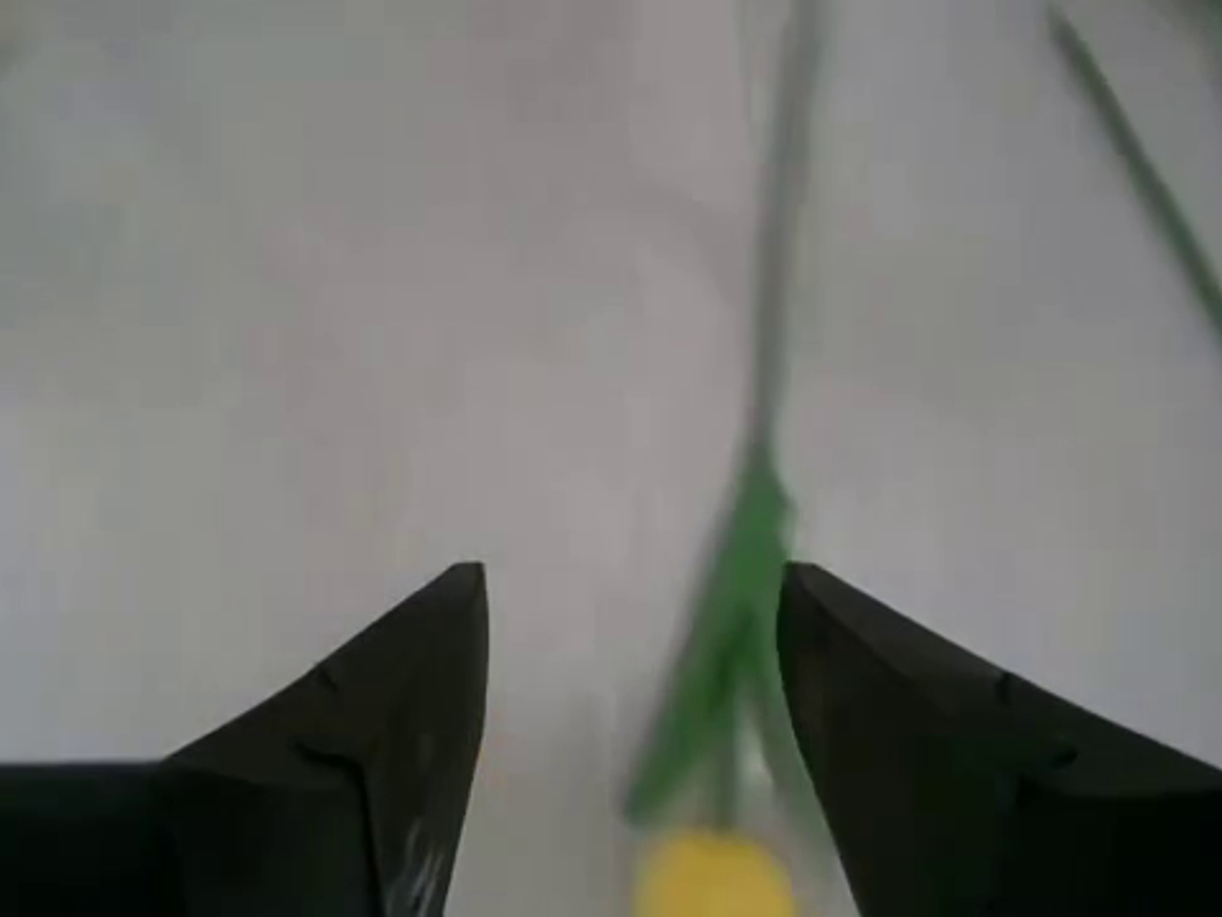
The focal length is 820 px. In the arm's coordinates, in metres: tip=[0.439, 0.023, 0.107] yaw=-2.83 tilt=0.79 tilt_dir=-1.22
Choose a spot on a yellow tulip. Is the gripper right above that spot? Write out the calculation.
Yellow tulip: at (701, 874)
Going straight down, the gripper lands at: (617, 711)
Offset right in the picture: about 0.016 m
Offset up in the picture: about -0.036 m
Picture right, in the arm's axes = (cos(yaw), sin(yaw)) = (cos(-2.83), sin(-2.83)) = (-0.952, -0.307)
Picture up, in the arm's axes = (-sin(yaw), cos(yaw)) = (0.307, -0.952)
Move = offset right * picture right + offset up * picture up = 0.016 * (-0.952, -0.307) + (-0.036) * (0.307, -0.952) = (-0.026, 0.029) m
Target = tip + move = (0.439, 0.023) + (-0.026, 0.029) = (0.413, 0.052) m
Distance to move = sqrt((-0.026)^2 + 0.029^2) = 0.039 m
Lined up (within 0.02 m)? 0.039 >= 0.02, so no
